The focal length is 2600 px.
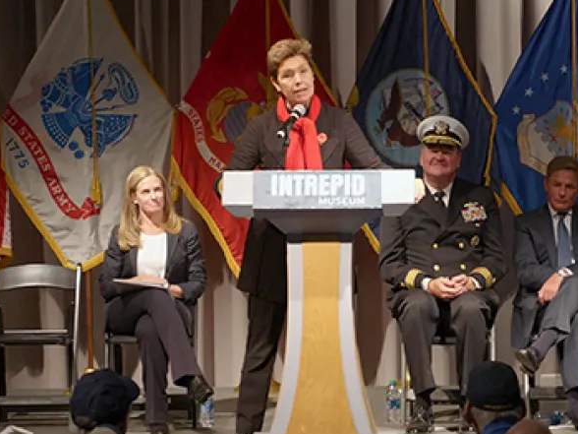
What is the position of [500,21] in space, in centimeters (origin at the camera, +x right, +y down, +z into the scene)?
(113, -105, 1392)

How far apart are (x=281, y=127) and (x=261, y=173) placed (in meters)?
1.42

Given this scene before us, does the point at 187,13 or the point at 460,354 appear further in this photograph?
the point at 187,13

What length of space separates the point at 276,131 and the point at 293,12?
4.26 metres

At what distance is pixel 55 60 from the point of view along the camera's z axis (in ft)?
43.7

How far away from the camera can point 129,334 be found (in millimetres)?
11812

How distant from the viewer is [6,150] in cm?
1320

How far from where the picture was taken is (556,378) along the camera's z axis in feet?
45.4

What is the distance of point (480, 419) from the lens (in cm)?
682

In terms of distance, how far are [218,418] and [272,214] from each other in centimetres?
387

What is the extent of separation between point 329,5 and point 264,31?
2.71 ft

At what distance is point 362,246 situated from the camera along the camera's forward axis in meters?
14.1

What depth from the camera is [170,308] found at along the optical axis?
11.6 m

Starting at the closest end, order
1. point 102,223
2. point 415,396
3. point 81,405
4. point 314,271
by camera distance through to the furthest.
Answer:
point 81,405 < point 314,271 < point 415,396 < point 102,223

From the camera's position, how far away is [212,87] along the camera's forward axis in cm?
1336

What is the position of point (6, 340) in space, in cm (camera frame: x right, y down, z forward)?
(-131, 57, 1205)

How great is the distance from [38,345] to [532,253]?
3625mm

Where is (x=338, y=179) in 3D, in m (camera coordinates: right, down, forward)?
(0.16, -0.12, 8.27)

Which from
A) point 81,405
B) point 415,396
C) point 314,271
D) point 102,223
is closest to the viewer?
point 81,405

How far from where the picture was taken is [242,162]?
9910 millimetres

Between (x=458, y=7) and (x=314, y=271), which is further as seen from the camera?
(x=458, y=7)

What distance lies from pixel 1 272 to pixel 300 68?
3.83 m

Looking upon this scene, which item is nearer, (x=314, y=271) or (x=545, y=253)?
(x=314, y=271)
